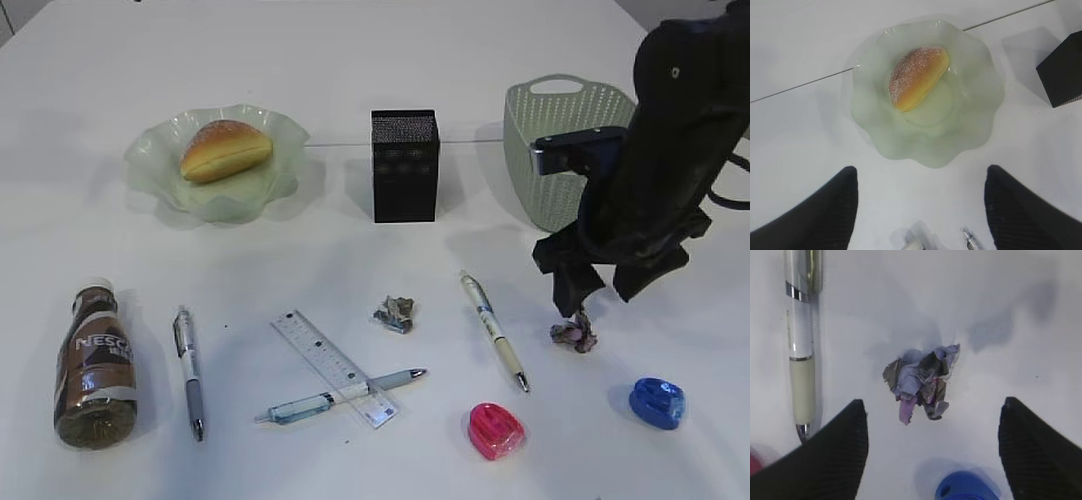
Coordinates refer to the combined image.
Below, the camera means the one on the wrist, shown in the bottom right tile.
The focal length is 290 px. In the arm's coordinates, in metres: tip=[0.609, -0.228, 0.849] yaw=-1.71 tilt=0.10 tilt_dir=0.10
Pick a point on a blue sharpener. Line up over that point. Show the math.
Blue sharpener: at (965, 487)
Going straight down, the gripper lands at: (931, 378)
Gap right in the image ≈ 0.020 m
Gap up in the image ≈ -0.073 m
Image right, in the arm's axes = (cos(yaw), sin(yaw)) = (cos(-1.71), sin(-1.71)) = (-0.139, -0.990)
Image up, in the arm's axes = (-sin(yaw), cos(yaw)) = (0.990, -0.139)
Move = gap right · image right + gap up · image up = 0.020 · (-0.139, -0.990) + (-0.073) · (0.990, -0.139) = (-0.075, -0.010) m
New position = tip + move = (0.609, -0.228) + (-0.075, -0.010) = (0.534, -0.238) m
Length of the move = √((-0.075)² + (-0.010)²) = 0.076 m
Lined up to begin with (within 0.02 m)? 0.076 ≥ 0.02, so no
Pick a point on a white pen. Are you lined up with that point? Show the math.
White pen: at (801, 321)
Going straight down, the gripper lands at: (931, 378)
Gap right in the image ≈ -0.070 m
Gap up in the image ≈ 0.025 m
Image right, in the arm's axes = (cos(yaw), sin(yaw)) = (cos(-1.71), sin(-1.71)) = (-0.139, -0.990)
Image up, in the arm's axes = (-sin(yaw), cos(yaw)) = (0.990, -0.139)
Move = gap right · image right + gap up · image up = -0.070 · (-0.139, -0.990) + 0.025 · (0.990, -0.139) = (0.034, 0.066) m
New position = tip + move = (0.609, -0.228) + (0.034, 0.066) = (0.643, -0.162) m
Length of the move = √(0.034² + 0.066²) = 0.074 m
Lined up (within 0.02 m)? 0.074 ≥ 0.02, so no
